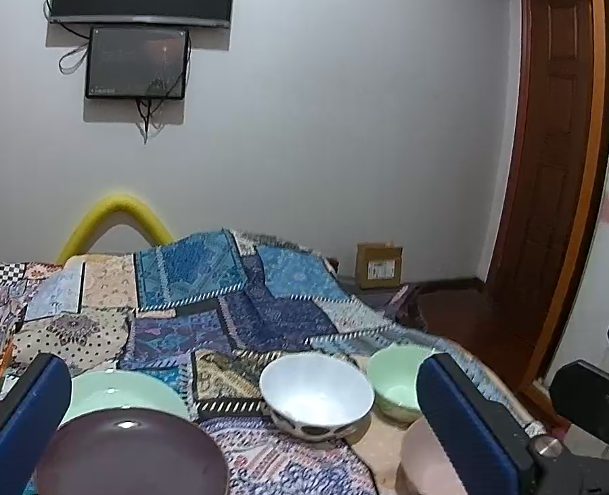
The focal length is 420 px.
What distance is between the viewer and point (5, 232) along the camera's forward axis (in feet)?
4.680

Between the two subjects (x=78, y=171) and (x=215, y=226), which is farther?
(x=215, y=226)

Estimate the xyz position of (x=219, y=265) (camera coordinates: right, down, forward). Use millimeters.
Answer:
(-198, 42, 959)

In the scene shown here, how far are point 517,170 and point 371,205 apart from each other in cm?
97.1

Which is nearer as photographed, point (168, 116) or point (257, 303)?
point (257, 303)

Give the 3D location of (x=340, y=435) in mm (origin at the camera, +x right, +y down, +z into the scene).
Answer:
(48, 223, 460)

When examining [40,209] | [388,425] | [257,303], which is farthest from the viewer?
[40,209]

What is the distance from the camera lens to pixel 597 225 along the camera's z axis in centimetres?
119.9

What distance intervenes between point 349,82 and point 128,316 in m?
1.483

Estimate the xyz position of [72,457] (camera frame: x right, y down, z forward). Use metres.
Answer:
(-0.228, 0.218, 0.335)

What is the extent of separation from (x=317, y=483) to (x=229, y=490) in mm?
91

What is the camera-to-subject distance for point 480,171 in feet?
7.551

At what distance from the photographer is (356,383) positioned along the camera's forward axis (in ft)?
1.735

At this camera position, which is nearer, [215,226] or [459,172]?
[215,226]

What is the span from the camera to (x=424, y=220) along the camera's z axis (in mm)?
2250

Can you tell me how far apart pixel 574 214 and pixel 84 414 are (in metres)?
2.189

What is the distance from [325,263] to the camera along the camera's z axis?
3.633 ft

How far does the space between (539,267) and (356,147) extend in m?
1.207

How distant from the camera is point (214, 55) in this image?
1558mm

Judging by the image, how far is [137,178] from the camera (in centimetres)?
159.6

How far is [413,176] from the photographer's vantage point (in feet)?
6.960

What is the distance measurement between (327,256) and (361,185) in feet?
1.278

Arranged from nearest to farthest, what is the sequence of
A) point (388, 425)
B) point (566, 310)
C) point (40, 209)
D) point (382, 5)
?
1. point (388, 425)
2. point (566, 310)
3. point (40, 209)
4. point (382, 5)
